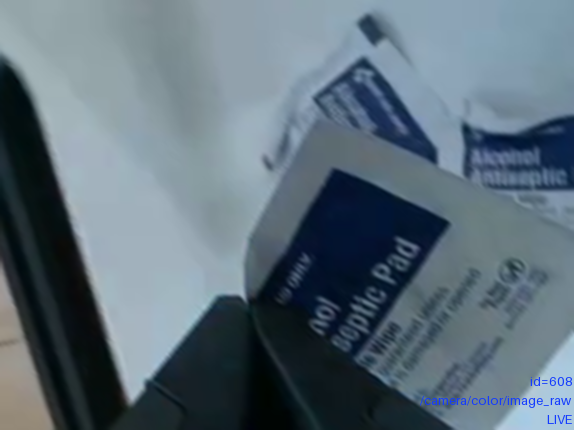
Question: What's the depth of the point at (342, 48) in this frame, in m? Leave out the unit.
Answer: 0.192

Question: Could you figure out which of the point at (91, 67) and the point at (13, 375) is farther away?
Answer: point at (13, 375)

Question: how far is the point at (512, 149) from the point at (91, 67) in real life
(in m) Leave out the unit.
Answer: 0.113

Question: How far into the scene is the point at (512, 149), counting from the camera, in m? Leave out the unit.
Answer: 0.181

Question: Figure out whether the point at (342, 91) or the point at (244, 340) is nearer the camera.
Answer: point at (244, 340)

